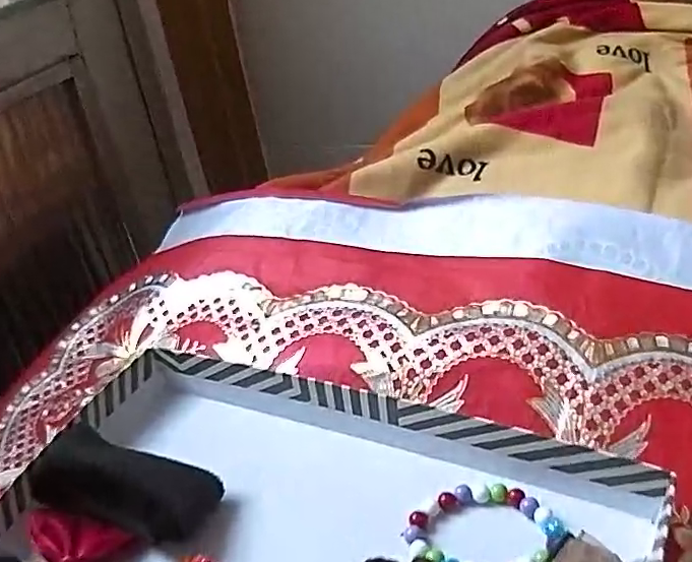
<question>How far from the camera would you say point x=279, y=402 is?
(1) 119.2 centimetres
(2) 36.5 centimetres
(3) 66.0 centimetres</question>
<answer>2</answer>
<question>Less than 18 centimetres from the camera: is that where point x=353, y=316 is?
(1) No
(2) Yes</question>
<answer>1</answer>
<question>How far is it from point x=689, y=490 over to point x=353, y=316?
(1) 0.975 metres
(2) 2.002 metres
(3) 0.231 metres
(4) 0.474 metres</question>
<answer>3</answer>
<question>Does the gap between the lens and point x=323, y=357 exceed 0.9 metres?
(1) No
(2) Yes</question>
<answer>1</answer>
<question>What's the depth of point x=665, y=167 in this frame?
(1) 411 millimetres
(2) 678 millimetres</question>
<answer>1</answer>
